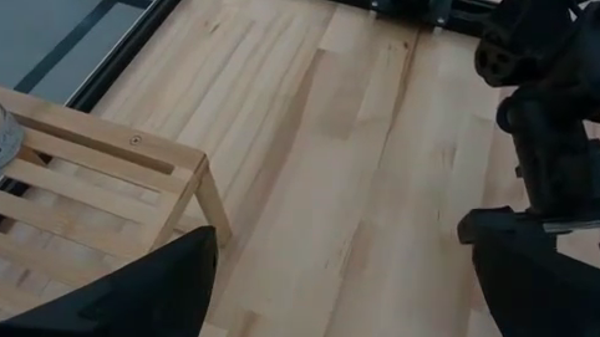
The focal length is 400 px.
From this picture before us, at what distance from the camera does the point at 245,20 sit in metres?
0.65

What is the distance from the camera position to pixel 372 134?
538 mm

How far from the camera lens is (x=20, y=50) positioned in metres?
1.81

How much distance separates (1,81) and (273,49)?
5.336 feet

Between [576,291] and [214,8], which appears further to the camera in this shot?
[214,8]

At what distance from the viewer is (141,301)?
0.07 metres

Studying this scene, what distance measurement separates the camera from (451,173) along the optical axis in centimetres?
50.9

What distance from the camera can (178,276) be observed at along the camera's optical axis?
82 mm

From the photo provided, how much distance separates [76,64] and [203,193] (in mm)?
1730

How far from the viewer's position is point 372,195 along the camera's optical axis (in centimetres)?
49.1

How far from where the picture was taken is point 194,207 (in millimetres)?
477

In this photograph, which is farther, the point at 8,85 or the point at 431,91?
the point at 8,85

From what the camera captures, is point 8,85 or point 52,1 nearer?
point 8,85

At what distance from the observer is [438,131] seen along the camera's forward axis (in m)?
0.54

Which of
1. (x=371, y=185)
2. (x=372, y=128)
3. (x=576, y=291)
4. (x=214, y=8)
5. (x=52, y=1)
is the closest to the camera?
(x=576, y=291)

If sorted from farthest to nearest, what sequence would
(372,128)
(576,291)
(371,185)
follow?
(372,128) → (371,185) → (576,291)

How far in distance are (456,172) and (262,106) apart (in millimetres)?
273

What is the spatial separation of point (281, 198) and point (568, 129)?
0.987 feet

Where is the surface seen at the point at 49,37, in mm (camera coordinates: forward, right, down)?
(1850, -1123, -585)

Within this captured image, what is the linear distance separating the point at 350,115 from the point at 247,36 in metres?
0.21

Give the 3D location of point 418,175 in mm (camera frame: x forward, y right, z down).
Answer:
(506, 151, 10)

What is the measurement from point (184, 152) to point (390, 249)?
258 mm

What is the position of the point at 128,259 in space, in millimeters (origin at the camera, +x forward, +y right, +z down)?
(273, -115, 61)
